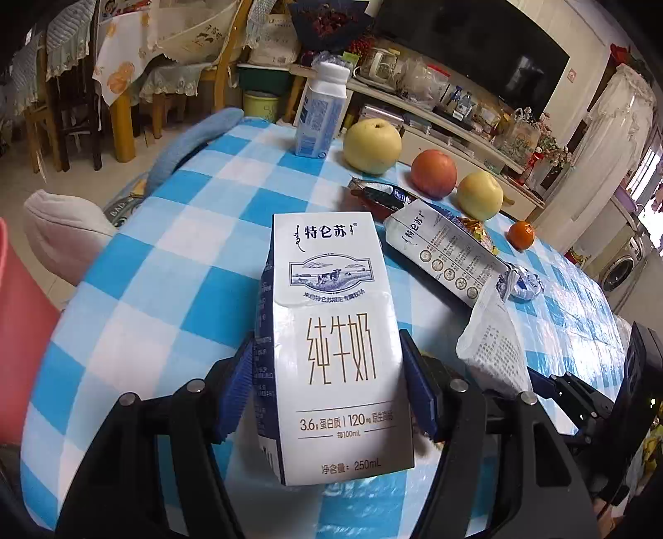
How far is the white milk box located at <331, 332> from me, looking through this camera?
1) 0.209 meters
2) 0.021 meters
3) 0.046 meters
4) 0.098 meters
4)
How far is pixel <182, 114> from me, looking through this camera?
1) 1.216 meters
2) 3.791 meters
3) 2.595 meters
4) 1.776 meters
1)
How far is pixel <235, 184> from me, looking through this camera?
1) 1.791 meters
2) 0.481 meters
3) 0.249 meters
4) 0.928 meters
3)
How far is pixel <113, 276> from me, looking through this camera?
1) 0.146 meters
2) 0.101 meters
1)
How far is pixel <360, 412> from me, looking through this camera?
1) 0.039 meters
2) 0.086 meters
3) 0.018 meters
2)
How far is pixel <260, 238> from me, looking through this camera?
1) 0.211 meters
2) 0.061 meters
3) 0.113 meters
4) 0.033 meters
1)
